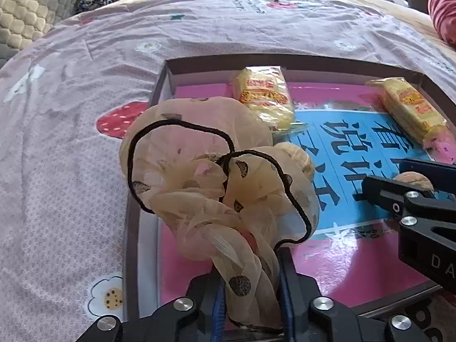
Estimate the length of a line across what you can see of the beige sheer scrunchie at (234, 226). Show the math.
Actual size ~ 6.1 cm
Edge pixels: (178, 247), (291, 158)
Size in the image = sqrt((291 - 178)**2 + (247 - 158)**2) = 144 px
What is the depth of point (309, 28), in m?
0.345
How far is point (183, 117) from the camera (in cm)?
9.9
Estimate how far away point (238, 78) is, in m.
0.197
